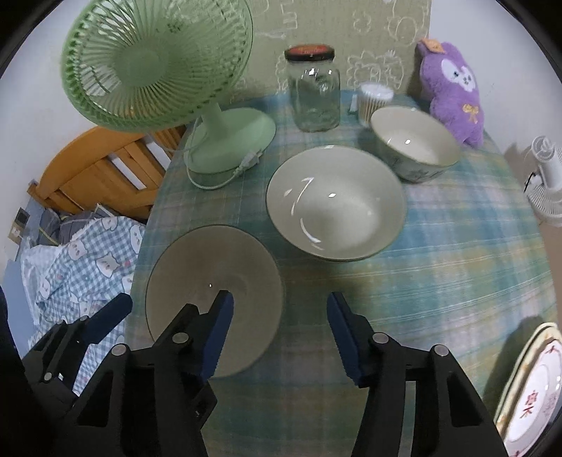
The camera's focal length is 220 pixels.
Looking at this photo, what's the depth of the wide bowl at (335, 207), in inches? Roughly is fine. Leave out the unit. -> 9
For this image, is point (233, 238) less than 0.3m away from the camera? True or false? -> true
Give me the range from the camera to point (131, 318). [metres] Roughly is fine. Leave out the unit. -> 0.23
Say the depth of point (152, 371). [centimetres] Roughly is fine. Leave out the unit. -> 6
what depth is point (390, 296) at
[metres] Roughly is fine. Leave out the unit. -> 0.20
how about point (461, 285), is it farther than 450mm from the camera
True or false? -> false
